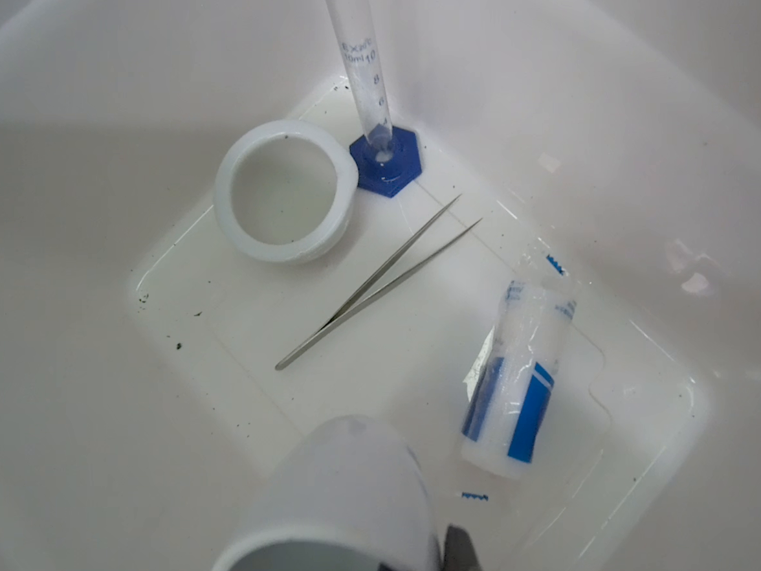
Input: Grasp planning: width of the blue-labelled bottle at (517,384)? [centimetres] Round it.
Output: 3
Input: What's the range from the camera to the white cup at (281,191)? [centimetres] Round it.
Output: 23
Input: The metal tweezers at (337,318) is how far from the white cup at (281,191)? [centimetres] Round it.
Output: 7
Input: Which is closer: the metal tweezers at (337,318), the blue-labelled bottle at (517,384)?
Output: blue-labelled bottle
